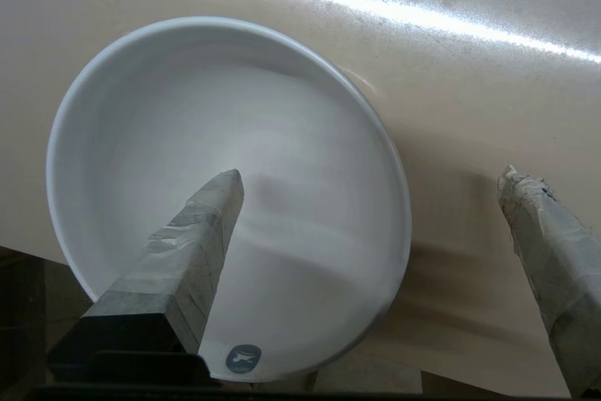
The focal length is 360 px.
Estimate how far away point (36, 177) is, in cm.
17.1
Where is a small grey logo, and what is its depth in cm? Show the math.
Pixel: (244, 358)
Edges: (229, 352), (256, 365)
Size in pixels = √((256 - 229)² + (365 - 352)²) = 30 px
Real size ≈ 1.1 cm
Depth = focal length × real size / size in pixels = 360 × 1.1 / 30 = 13.2 cm
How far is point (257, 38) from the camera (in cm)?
9.6
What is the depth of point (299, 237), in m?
0.15
